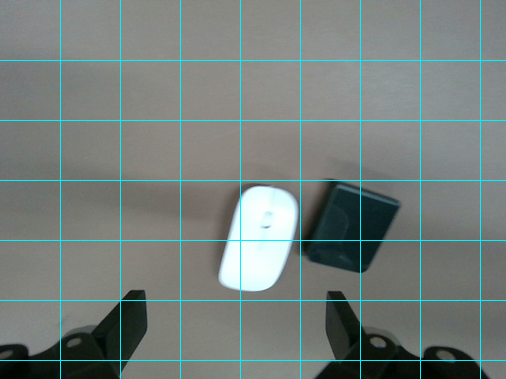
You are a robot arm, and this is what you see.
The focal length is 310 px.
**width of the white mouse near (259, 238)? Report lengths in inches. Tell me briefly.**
roughly 2.2 inches

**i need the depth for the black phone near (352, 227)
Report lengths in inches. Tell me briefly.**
That's 11.4 inches.

